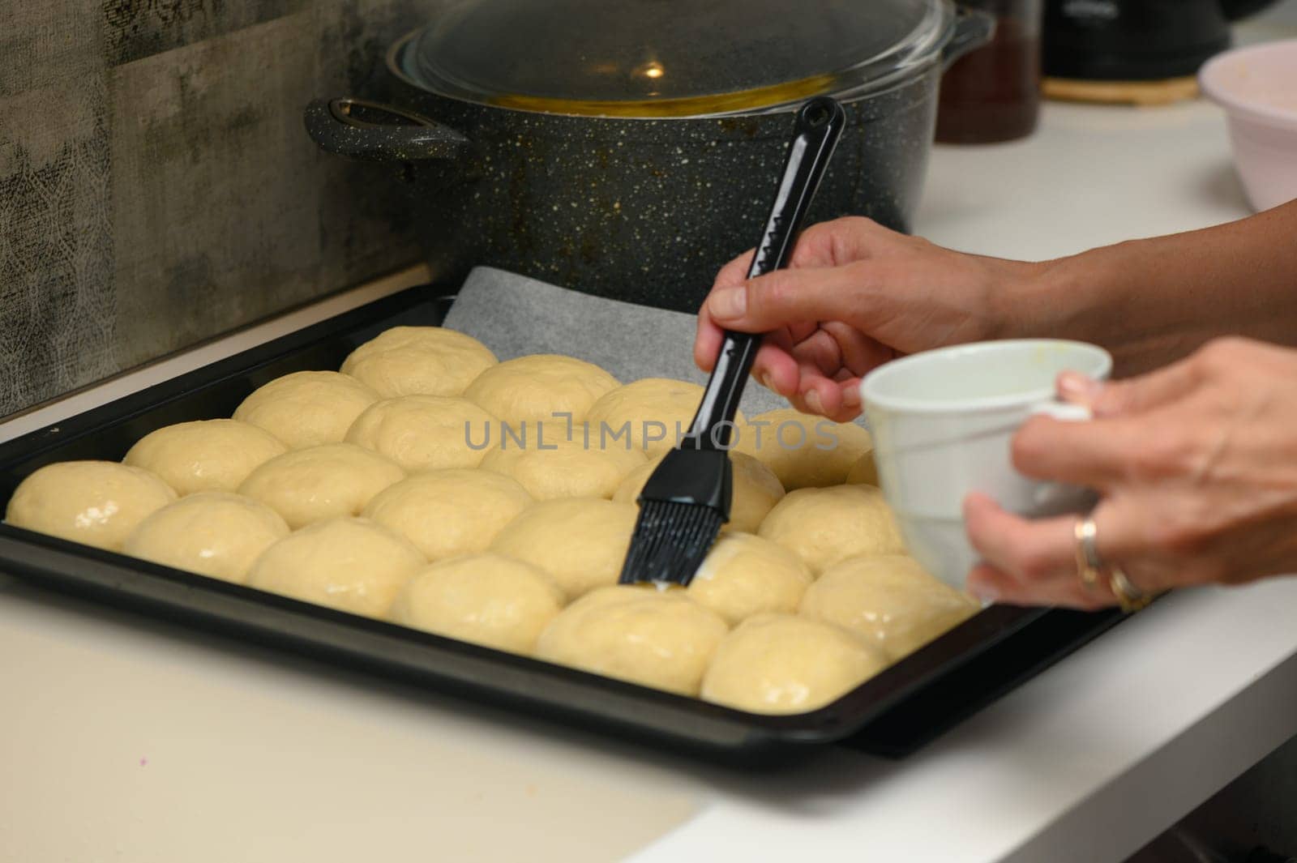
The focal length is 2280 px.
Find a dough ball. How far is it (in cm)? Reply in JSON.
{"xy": [635, 636], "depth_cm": 85.8}
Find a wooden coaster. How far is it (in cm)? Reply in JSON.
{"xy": [1122, 91], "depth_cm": 153.4}
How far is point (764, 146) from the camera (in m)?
1.10
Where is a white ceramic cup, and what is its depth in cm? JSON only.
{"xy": [969, 437], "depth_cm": 76.4}
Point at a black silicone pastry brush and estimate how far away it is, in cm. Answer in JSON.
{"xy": [706, 443], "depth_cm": 93.5}
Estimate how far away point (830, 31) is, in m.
1.14
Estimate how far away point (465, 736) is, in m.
0.86
